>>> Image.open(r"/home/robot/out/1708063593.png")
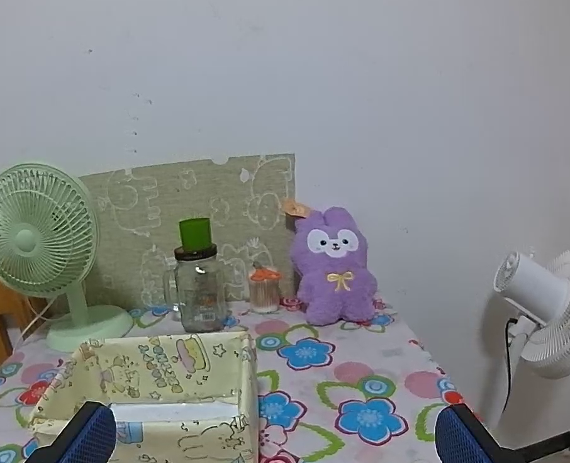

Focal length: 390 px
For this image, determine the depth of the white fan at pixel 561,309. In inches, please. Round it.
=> about 24 inches
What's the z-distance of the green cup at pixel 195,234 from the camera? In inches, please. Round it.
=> about 24 inches
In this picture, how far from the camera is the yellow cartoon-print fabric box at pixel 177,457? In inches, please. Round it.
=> about 10 inches
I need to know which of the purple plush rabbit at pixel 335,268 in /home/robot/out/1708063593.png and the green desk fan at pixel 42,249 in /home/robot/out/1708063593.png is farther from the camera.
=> the purple plush rabbit
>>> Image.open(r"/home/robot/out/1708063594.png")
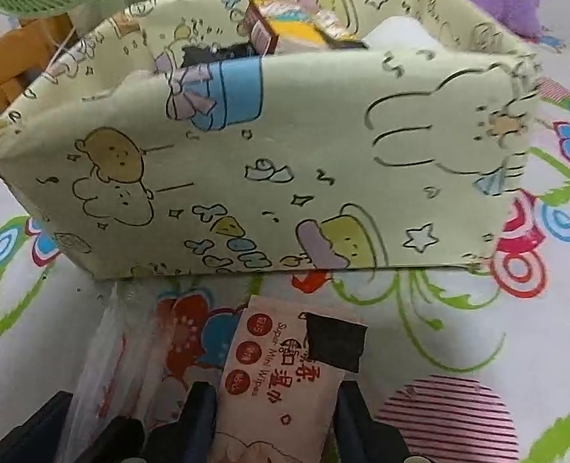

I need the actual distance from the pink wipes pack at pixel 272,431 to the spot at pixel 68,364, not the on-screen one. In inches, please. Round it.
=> about 4 inches
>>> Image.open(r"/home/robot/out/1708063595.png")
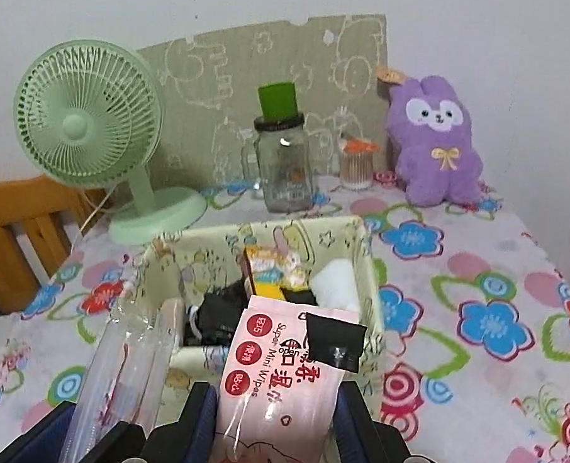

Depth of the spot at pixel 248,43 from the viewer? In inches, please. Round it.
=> about 23 inches
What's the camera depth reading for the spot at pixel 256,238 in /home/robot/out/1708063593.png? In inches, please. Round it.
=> about 30 inches
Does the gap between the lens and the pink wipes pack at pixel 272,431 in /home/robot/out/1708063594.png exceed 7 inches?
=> nope
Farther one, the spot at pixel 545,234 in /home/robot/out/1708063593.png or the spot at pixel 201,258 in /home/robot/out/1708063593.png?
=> the spot at pixel 545,234 in /home/robot/out/1708063593.png
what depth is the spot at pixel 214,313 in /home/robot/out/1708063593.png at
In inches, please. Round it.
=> about 24 inches
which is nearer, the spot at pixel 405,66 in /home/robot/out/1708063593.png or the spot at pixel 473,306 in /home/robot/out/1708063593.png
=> the spot at pixel 405,66 in /home/robot/out/1708063593.png
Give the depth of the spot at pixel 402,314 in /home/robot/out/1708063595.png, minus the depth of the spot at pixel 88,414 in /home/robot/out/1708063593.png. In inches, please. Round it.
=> 11 inches
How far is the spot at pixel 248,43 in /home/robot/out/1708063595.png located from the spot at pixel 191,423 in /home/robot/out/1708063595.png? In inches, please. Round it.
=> about 24 inches
